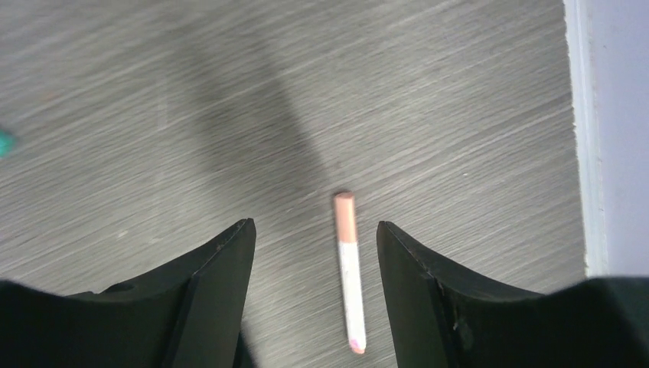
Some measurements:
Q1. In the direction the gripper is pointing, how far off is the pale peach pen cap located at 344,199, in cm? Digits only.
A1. 4.3

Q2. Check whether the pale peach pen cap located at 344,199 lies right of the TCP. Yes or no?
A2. yes

